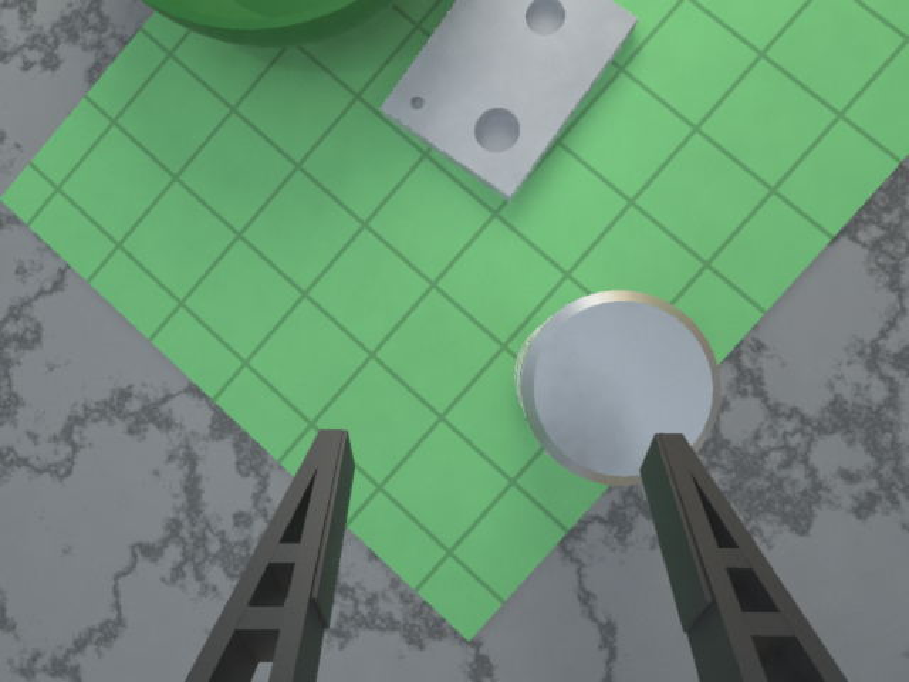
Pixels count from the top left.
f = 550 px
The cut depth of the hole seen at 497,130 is 0.9 centimetres.
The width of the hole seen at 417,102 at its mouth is 0.7 centimetres.
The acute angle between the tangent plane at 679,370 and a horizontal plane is 0°.
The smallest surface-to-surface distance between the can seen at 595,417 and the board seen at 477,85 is 7.0 centimetres.
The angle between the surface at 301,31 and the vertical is 6°.
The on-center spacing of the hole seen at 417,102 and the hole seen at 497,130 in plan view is 4.7 centimetres.
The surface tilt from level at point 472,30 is 0°.
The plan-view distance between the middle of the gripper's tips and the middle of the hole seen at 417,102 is 16.7 centimetres.
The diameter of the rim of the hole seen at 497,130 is 2.5 centimetres.
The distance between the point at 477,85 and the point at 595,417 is 20.7 centimetres.
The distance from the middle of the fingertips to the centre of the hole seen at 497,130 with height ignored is 14.4 centimetres.
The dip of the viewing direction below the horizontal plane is 85°.
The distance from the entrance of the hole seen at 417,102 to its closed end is 0.4 centimetres.
